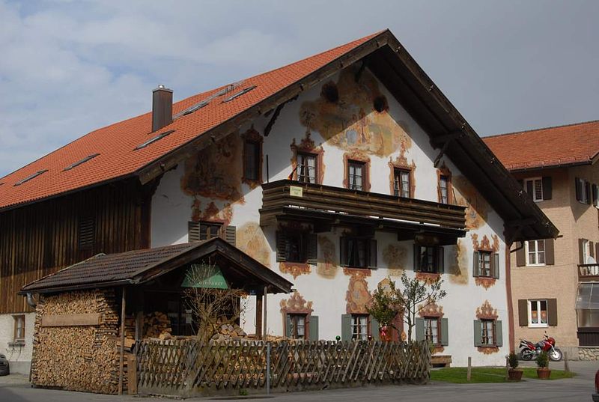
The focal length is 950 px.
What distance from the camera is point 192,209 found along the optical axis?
29.3 m

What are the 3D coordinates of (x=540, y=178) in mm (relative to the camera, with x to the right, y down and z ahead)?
(12309, -1145, 48531)

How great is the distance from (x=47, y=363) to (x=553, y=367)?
21583 mm

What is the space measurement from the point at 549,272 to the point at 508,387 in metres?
22.9

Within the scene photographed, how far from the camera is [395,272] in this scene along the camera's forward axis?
3559 cm

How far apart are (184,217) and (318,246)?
5856mm

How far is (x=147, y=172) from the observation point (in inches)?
1042

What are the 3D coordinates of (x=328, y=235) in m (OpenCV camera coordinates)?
(1.01, 1.21, 33.47)

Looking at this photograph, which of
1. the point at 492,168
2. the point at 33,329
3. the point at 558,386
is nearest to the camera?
the point at 558,386

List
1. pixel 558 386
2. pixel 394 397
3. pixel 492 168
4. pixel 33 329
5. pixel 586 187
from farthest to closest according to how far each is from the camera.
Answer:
1. pixel 586 187
2. pixel 492 168
3. pixel 33 329
4. pixel 558 386
5. pixel 394 397

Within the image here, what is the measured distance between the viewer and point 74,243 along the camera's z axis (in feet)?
99.6

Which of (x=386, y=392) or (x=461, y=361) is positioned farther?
(x=461, y=361)

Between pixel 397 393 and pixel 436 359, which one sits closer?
pixel 397 393

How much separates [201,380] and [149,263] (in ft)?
11.4

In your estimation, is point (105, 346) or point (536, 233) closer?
point (105, 346)

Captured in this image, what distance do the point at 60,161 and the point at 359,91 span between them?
13047mm

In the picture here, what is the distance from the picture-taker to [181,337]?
24.4 metres

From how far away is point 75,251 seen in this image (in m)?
30.2

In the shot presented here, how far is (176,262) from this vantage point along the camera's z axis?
2361cm

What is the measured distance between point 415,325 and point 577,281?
49.0 feet

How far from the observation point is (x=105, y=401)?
20859mm

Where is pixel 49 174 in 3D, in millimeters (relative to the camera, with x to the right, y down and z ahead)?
(-9635, -1037, 36625)

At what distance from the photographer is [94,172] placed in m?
30.5
